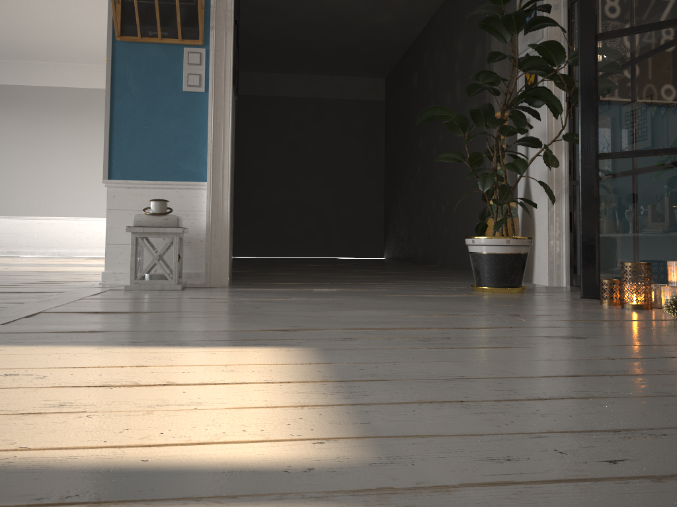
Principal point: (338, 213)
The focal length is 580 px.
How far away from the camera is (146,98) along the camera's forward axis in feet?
11.1

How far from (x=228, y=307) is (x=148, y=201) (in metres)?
1.34

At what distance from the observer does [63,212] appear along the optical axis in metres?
9.00

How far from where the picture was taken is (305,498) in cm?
58

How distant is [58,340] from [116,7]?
2.47 m

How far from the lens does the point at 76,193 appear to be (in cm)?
904

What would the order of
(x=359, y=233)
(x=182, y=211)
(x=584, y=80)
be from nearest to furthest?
(x=584, y=80) < (x=182, y=211) < (x=359, y=233)

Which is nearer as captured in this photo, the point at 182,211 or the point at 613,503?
the point at 613,503

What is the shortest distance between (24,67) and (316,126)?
459 centimetres

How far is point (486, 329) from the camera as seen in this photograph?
1749mm

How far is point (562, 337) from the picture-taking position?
161 centimetres

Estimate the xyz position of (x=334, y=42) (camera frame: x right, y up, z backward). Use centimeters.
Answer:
(-6, 235, -804)

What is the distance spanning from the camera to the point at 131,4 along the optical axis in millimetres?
3386

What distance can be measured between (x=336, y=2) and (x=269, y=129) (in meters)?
3.17

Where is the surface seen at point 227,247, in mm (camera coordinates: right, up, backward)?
(-643, -195, -3377)

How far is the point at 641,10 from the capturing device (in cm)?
258

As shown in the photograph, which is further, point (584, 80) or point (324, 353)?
point (584, 80)

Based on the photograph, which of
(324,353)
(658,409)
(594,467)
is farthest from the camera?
(324,353)

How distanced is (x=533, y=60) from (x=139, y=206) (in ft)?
7.59

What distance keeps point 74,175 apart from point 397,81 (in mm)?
5169

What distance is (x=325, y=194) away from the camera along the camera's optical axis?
9.55 metres

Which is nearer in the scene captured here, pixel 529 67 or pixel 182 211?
pixel 529 67

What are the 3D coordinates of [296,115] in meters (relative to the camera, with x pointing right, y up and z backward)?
(-0.69, 1.60, -9.55)
